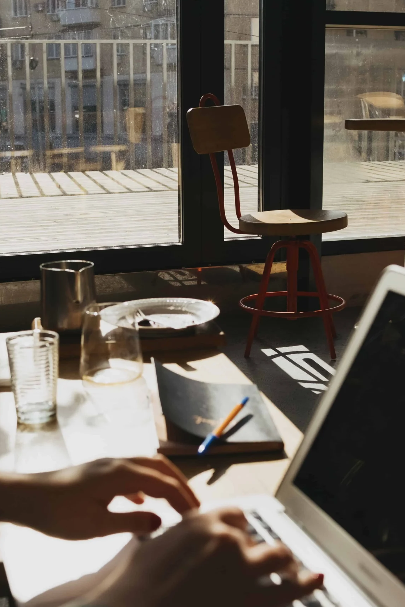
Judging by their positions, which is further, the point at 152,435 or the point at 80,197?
the point at 80,197

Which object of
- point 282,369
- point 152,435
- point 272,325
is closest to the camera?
point 152,435

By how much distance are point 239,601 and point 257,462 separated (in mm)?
496

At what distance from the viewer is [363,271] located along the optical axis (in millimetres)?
4141

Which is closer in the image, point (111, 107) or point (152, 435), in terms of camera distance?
point (152, 435)

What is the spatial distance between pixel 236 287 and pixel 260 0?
1.25m

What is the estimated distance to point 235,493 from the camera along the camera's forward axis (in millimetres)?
942

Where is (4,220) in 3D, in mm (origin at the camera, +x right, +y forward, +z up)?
(-820, 3608, 343)

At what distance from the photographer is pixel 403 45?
4049mm

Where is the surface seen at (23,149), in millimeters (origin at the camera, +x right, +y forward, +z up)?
(-749, 3648, 642)

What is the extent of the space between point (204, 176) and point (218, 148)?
0.40 metres

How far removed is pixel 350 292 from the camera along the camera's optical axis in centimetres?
414

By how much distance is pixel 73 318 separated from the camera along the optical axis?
5.01 ft

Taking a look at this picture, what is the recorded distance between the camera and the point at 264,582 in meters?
0.56

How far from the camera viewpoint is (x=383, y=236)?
4182mm

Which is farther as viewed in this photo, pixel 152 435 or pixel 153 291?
pixel 153 291

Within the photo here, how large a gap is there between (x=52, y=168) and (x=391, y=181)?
161 centimetres

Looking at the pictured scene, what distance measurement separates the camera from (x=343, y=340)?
3.60 m

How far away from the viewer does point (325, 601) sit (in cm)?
66

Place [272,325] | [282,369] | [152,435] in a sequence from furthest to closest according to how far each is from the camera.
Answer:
[272,325], [282,369], [152,435]

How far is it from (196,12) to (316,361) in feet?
5.10

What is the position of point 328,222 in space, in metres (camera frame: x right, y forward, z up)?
(0.47, 3.28, 0.30)

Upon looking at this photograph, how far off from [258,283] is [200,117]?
2.96 feet
